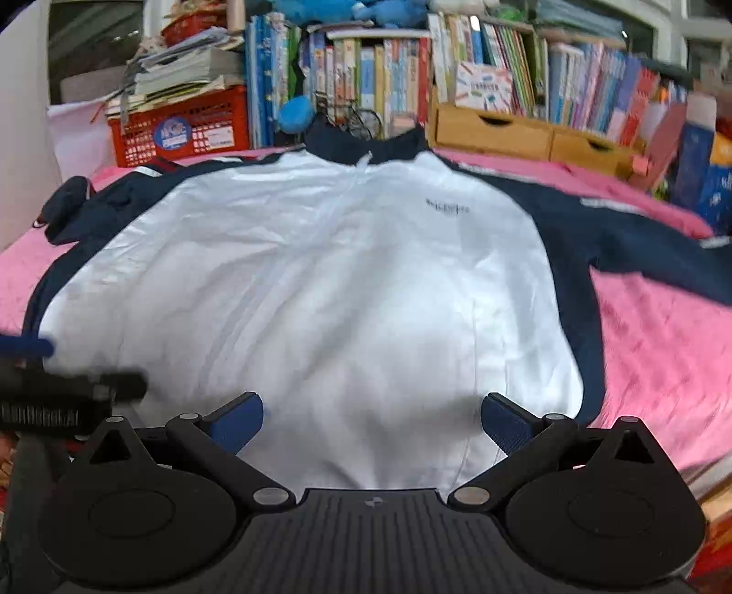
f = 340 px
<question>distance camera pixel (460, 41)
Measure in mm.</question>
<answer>509 millimetres</answer>
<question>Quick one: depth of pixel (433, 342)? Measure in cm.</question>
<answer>16 centimetres</answer>
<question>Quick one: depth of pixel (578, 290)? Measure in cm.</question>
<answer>20 centimetres</answer>
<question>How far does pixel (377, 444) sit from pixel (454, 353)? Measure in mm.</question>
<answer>57 millimetres</answer>
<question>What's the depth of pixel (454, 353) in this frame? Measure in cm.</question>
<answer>16 centimetres</answer>
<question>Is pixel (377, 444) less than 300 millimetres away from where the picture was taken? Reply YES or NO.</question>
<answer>YES</answer>
